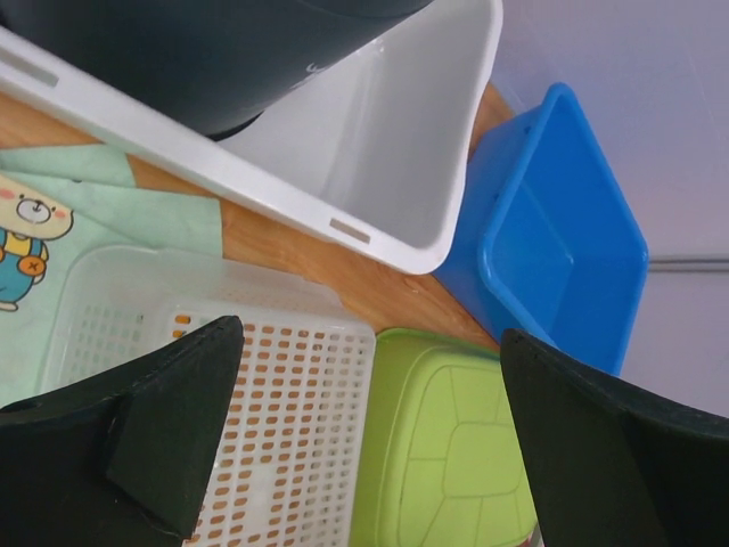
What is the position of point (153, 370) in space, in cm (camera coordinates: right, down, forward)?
(-4.7, 2.0, 9.5)

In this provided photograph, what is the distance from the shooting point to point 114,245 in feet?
1.13

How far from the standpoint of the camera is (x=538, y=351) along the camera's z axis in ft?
0.38

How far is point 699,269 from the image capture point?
0.91 metres

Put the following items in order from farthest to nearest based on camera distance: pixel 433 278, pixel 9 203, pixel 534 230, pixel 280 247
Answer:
pixel 534 230 > pixel 433 278 > pixel 280 247 > pixel 9 203

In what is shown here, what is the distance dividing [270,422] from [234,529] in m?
0.07

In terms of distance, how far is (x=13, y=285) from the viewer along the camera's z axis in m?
0.30

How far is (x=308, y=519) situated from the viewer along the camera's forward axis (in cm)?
34.9

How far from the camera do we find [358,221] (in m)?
0.33

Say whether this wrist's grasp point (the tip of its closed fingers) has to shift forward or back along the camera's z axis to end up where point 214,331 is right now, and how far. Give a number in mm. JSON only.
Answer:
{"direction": "back", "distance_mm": 20}

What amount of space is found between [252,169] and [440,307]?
15.20 inches

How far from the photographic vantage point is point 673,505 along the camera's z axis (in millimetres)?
63

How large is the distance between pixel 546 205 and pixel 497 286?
1.113ft

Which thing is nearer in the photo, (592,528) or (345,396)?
(592,528)

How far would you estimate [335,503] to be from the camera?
1.205ft

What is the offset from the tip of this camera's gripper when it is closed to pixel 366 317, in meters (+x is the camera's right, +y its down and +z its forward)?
(-0.005, 0.028, 0.372)

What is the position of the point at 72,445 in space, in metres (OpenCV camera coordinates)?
(-0.045, 0.025, 0.066)

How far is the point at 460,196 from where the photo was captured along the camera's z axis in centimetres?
40.7

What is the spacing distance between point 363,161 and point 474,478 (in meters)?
0.39

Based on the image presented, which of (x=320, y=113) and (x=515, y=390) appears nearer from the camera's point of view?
(x=515, y=390)

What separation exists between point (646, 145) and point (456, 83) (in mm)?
441

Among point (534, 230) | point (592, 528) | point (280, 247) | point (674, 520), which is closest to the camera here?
point (674, 520)

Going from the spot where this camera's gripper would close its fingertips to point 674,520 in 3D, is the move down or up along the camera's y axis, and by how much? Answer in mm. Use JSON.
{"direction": "down", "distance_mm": 17}

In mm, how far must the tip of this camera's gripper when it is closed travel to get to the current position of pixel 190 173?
170

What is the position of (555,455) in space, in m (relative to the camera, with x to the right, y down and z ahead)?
(0.043, 0.041, 0.103)

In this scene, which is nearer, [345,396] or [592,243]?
[345,396]

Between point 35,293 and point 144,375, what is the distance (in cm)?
29.0
